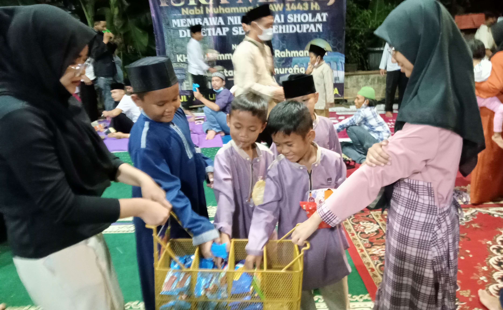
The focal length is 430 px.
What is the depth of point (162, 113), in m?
1.51
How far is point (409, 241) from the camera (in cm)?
148.3
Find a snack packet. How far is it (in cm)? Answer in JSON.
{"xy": [316, 202], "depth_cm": 153.0}
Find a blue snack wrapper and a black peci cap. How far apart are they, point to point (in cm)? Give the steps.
Blue snack wrapper: pixel (177, 278), depth: about 125.1 cm
Black peci cap: pixel (152, 74), depth: about 147.2 cm
Offset across the image: about 64.7 cm
Depth offset = 147.2 - 125.1 = 22.1 cm
Total distance = sqrt(offset across the image^2 + depth offset^2) = sqrt(64.7^2 + 22.1^2) = 68.4 cm
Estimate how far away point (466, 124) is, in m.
1.36
